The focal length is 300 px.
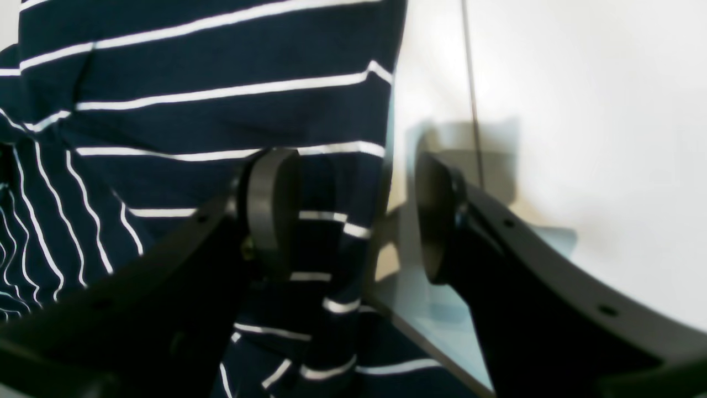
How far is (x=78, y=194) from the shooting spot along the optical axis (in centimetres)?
17.1

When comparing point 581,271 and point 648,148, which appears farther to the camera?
point 648,148

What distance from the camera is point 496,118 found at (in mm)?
104

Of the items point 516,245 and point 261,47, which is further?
point 261,47

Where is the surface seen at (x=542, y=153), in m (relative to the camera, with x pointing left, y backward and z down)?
(-0.065, -0.103, -0.016)

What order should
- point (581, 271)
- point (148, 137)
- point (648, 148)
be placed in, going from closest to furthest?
point (581, 271) < point (648, 148) < point (148, 137)

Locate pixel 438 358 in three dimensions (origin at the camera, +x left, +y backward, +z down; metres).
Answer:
(-0.039, -0.138, 0.073)

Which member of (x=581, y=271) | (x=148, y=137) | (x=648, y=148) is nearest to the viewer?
(x=581, y=271)

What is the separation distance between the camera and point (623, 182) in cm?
9.9

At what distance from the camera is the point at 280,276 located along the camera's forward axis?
9.1 cm

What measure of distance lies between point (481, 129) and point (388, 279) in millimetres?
73

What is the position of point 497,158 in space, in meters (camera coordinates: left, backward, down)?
(-0.052, -0.108, -0.014)

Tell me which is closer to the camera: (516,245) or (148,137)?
(516,245)

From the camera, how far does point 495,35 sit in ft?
0.321

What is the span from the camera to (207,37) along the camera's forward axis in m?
0.118

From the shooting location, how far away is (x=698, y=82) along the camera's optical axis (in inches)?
3.41

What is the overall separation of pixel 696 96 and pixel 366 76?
100mm

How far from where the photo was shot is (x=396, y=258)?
5.12 inches

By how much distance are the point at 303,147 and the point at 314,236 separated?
0.036 metres

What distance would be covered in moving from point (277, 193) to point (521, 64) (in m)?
0.088

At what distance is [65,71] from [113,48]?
0.080 ft

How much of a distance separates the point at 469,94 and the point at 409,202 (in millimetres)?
45

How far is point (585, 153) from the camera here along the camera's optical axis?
0.100 m
